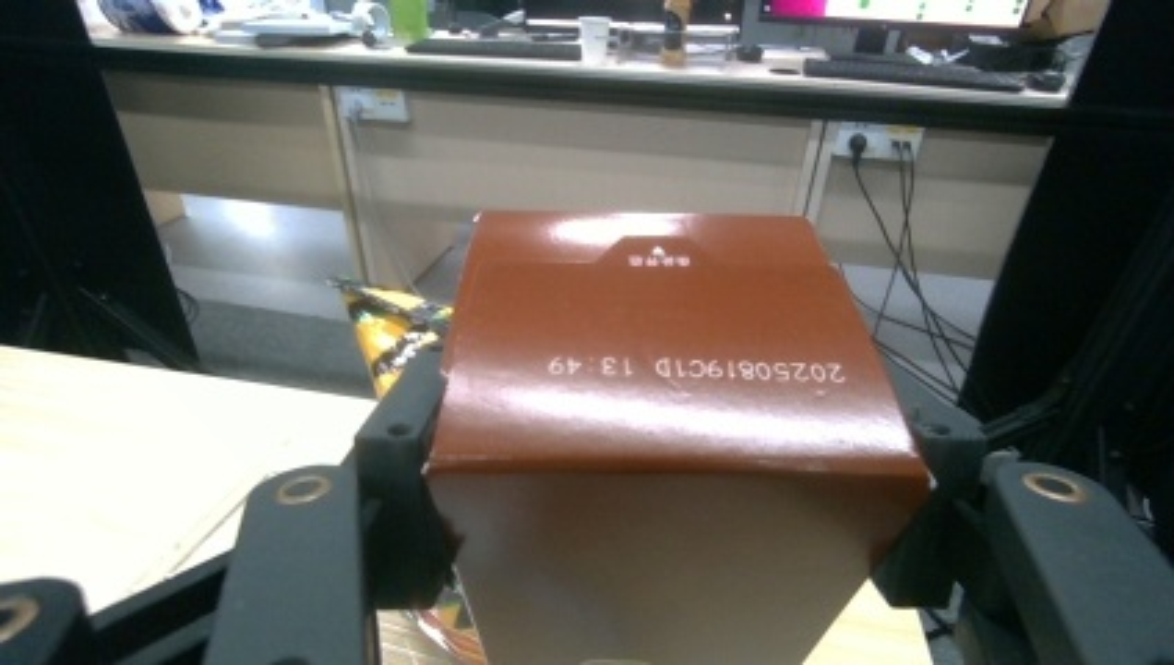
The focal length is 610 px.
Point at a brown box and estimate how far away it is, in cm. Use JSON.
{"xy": [679, 477], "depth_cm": 6.7}
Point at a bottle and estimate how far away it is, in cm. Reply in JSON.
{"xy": [671, 48], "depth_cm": 135.8}
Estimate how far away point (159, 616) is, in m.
0.063
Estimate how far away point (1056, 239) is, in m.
0.973
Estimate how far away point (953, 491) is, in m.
0.074
